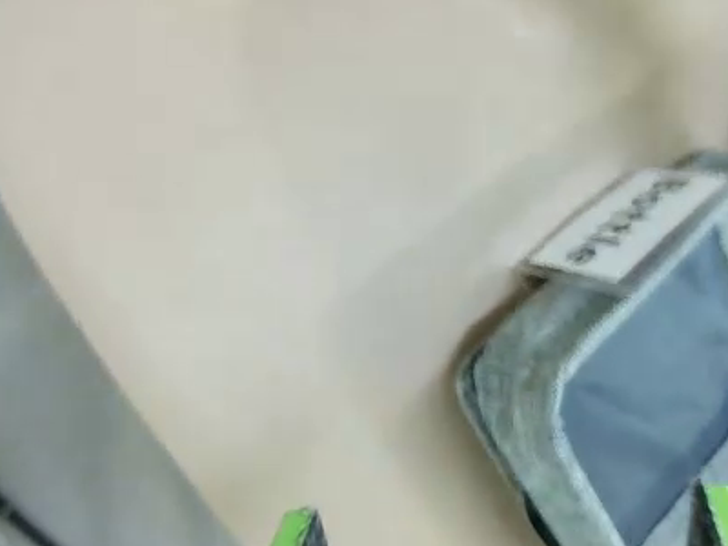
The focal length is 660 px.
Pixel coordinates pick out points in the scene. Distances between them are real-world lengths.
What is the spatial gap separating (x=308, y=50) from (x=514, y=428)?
0.223 meters

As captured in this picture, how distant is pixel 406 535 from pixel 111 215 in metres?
0.229

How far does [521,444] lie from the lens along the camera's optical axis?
305 mm

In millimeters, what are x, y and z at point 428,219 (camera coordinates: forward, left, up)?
(360, -35, 30)

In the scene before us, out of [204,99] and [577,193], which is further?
[577,193]

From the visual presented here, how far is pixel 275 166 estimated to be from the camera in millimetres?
332

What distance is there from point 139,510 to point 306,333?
3.144 feet

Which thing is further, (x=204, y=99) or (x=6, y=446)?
(x=6, y=446)

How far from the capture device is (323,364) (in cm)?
33.4

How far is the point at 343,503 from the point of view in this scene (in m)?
0.332

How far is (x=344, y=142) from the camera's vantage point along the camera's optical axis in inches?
13.61

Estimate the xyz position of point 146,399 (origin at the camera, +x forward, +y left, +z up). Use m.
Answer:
(0.302, 0.105, -0.059)

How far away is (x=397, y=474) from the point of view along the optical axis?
1.128 feet

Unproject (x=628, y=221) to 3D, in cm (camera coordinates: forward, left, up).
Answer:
(35.6, -15.0, 3.2)

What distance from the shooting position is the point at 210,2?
0.324 meters

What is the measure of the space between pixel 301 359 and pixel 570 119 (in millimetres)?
227

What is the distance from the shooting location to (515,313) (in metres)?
0.347

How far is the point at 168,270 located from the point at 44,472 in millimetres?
955

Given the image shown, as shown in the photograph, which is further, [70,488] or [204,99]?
[70,488]

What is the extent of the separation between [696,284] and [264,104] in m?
0.313

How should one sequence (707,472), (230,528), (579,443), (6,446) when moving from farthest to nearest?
(6,446) > (707,472) > (579,443) > (230,528)

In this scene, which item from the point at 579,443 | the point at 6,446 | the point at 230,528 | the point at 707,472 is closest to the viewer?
the point at 230,528

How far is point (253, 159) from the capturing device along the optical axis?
328 mm
